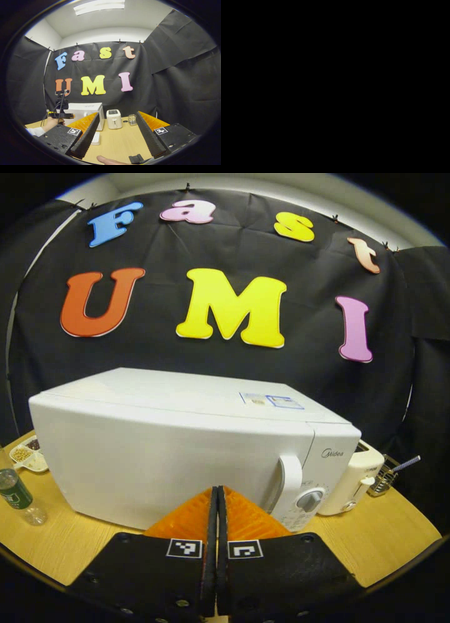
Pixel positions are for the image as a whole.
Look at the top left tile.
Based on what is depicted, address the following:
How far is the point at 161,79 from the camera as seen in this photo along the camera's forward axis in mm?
807

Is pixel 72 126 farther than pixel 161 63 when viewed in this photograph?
No

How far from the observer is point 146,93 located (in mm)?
969

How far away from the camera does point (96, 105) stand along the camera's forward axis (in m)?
0.687

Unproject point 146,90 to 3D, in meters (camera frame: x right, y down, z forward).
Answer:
(0.515, 0.126, 0.977)

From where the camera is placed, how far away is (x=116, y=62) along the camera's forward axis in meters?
1.122

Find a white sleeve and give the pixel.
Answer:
(35, 131)

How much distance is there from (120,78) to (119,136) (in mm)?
836

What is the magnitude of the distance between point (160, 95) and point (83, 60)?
133.4 cm

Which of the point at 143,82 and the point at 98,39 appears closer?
the point at 143,82

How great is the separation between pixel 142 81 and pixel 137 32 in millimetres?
1548

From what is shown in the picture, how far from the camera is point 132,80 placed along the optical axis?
1030 mm

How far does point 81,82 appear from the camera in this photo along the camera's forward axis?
106.5cm

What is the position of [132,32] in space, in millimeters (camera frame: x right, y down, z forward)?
(528, -1469, 1403)

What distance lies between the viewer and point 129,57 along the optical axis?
112.3cm

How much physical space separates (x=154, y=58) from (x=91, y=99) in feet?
3.787

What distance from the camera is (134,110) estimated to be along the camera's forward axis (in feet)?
3.088

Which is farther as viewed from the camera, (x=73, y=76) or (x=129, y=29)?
(x=129, y=29)
